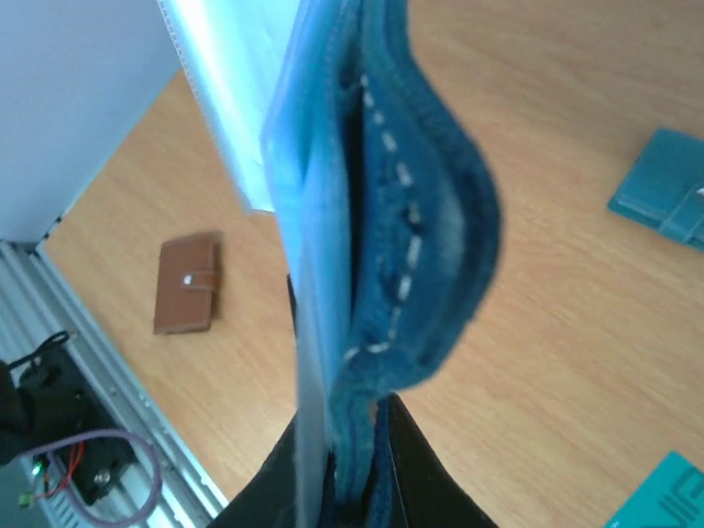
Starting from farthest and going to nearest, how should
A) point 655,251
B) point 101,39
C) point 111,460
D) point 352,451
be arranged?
1. point 101,39
2. point 111,460
3. point 655,251
4. point 352,451

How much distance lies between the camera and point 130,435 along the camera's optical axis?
0.45m

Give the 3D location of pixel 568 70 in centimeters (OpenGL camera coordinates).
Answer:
(20.6, 17.8, -40.3)

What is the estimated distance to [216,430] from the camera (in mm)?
427

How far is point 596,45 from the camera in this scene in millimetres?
400

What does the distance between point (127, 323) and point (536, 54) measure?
0.53 m

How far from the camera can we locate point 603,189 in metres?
0.36

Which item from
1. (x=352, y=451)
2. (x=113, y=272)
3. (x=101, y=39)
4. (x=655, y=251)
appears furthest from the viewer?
(x=101, y=39)

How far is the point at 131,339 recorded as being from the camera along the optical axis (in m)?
0.50

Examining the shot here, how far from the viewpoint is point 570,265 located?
35.6 cm

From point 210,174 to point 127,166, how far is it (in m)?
0.15

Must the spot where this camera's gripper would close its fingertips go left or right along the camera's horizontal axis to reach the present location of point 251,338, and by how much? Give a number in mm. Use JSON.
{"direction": "left", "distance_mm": 100}

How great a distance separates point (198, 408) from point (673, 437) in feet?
1.34

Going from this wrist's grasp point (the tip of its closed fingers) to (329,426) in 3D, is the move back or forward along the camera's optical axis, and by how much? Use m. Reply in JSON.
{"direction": "back", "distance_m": 0.022}

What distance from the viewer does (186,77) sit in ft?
1.94

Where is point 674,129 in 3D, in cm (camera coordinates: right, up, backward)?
(27.2, 11.0, -35.6)

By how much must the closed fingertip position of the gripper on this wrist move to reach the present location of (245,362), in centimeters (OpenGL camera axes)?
(-10.5, -6.9, -34.1)

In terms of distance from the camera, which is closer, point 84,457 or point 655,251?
point 655,251

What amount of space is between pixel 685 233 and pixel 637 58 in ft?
0.57

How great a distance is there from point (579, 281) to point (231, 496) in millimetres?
366

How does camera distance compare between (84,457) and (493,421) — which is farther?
(84,457)

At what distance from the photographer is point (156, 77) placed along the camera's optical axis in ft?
2.14

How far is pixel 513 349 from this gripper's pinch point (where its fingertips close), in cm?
29.3

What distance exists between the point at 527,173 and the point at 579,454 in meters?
0.23

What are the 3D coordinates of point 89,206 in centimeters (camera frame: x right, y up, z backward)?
(-35.5, 7.5, -58.7)

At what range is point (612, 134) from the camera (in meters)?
0.37

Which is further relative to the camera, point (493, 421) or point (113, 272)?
point (113, 272)
